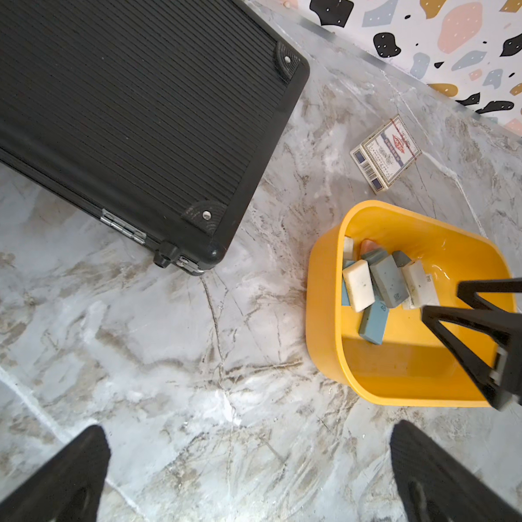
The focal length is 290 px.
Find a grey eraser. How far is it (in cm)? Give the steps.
Position in the image: (389, 281)
Edge pixels: (378, 261), (400, 303)
Span in pixels = √((400 − 378)² + (303 − 261)²) = 47 px
Real span ≈ 4.5 cm
Depth = focal length × real span ÷ span in pixels = 290 × 4.5 ÷ 47 = 27.8 cm
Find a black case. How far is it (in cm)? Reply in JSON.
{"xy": [134, 102], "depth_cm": 19.7}
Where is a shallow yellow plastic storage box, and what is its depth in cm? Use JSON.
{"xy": [400, 372], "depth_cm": 32.2}
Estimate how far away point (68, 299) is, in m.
0.216
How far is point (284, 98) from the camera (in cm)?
24.6
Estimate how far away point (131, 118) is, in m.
0.194
